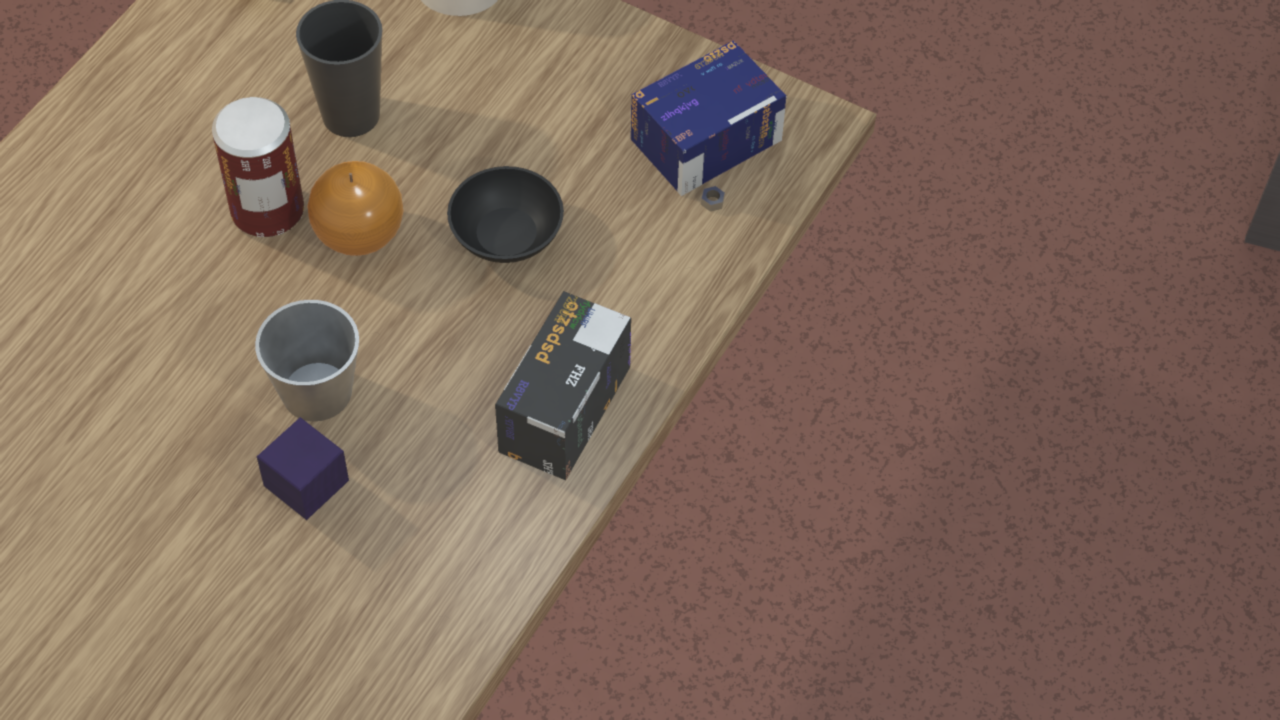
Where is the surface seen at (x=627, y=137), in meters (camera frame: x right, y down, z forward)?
(-0.012, -0.205, 2.057)

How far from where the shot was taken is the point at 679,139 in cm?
197.3

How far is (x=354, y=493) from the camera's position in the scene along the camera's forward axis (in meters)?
1.84

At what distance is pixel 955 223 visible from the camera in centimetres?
317.1

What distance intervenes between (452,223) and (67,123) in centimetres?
38.8

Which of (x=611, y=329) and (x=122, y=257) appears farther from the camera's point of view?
(x=122, y=257)

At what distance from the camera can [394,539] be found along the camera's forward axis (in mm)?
1820

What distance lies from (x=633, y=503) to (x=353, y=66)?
3.535 ft

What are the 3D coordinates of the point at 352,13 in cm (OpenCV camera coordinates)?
(-25.8, -31.1, 200.0)

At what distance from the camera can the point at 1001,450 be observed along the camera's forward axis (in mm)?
2963

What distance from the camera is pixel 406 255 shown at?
1.98 m

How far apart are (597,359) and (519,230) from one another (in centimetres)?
21.2

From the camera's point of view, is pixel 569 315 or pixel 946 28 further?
pixel 946 28

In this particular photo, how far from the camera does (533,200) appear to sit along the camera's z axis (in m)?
2.00

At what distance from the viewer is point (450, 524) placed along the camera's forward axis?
1828 mm

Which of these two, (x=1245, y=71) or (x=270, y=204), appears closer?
(x=270, y=204)

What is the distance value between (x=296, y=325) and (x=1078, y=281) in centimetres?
154.0

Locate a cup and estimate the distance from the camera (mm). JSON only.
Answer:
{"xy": [343, 64], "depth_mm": 1952}
